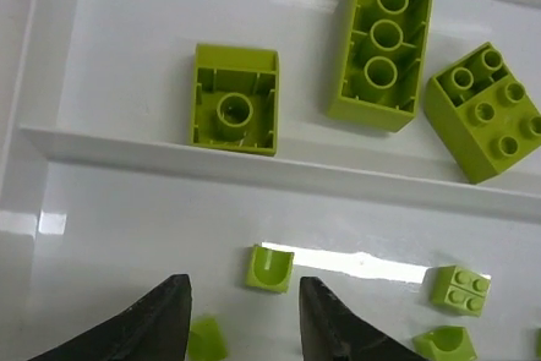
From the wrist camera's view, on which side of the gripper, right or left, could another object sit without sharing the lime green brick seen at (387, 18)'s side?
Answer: Left
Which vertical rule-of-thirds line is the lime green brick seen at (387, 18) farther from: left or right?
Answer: Left
